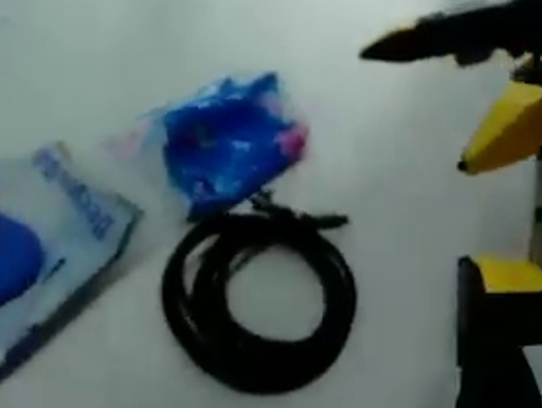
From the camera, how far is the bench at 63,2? 42.7 cm.
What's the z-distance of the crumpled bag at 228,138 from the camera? 29.8 cm.
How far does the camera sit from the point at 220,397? 18.6 cm.
